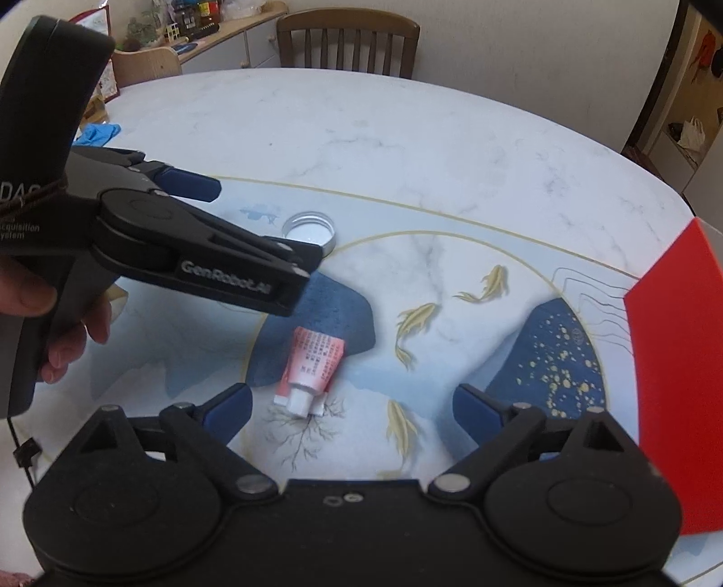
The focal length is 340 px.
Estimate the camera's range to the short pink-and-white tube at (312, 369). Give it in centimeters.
The camera is 17.1 centimeters from the short pink-and-white tube at (312, 369).
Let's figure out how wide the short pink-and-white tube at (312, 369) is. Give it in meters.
roughly 0.025 meters
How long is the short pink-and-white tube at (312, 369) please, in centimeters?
Around 4.7 centimeters, longest side.
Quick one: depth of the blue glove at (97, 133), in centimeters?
Roughly 36.3 centimeters from the viewpoint.
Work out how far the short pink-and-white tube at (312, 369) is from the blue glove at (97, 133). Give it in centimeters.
Approximately 53.3 centimeters.
